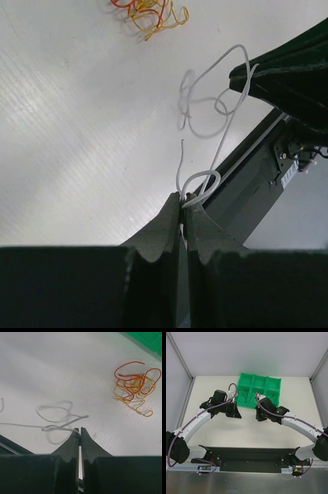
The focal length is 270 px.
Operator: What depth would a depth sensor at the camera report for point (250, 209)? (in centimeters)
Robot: 47.2 cm
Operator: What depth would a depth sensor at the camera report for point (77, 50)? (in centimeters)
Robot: 26.6 cm
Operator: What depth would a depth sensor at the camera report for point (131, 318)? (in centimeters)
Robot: 3.4 cm
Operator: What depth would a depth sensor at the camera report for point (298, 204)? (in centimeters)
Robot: 57.7 cm
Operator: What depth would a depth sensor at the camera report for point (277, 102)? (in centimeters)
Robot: 19.5 cm
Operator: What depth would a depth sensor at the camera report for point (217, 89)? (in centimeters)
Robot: 38.0 cm
